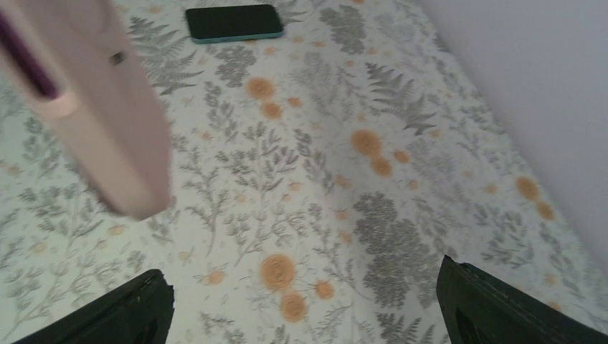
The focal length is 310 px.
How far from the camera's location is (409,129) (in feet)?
1.553

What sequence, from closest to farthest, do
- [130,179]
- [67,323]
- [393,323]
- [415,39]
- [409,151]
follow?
[67,323]
[130,179]
[393,323]
[409,151]
[415,39]

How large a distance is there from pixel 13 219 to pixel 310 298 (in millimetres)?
316

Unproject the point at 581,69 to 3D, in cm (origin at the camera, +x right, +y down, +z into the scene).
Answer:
(36.9, -14.2, 40.9)

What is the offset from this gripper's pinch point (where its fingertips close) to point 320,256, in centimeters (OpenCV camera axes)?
(1.6, 6.1, 26.3)

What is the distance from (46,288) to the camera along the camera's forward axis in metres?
0.290

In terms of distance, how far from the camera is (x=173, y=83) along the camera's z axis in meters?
0.420

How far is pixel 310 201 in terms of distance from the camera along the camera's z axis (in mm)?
386

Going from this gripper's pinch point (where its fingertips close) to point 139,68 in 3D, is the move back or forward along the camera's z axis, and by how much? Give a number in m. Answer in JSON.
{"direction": "forward", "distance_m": 0.023}

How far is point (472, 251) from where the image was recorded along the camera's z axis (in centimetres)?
40.3

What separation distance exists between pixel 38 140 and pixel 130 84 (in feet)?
1.134

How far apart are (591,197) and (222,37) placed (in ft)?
1.907

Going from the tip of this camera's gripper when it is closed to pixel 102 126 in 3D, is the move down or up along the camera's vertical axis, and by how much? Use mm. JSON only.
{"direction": "up", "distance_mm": 46}

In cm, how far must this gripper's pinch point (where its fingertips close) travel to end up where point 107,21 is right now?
11.0

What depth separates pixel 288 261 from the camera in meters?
0.347

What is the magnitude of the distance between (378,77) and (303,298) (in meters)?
0.367

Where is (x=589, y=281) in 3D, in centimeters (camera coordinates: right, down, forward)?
(39.1, 14.7, 42.0)

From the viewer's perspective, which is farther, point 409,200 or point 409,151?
point 409,151

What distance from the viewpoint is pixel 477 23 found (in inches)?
20.93

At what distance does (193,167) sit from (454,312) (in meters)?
0.338

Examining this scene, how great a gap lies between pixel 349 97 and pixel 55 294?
16.82 inches

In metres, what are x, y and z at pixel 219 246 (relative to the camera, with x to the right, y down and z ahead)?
(-0.095, 0.079, 0.339)

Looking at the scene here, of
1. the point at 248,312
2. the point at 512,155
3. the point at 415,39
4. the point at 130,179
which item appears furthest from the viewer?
the point at 415,39

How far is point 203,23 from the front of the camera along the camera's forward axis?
1.546 ft

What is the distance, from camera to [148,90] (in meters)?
0.122

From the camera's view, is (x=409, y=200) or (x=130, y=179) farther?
(x=409, y=200)

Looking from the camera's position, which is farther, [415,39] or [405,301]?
[415,39]
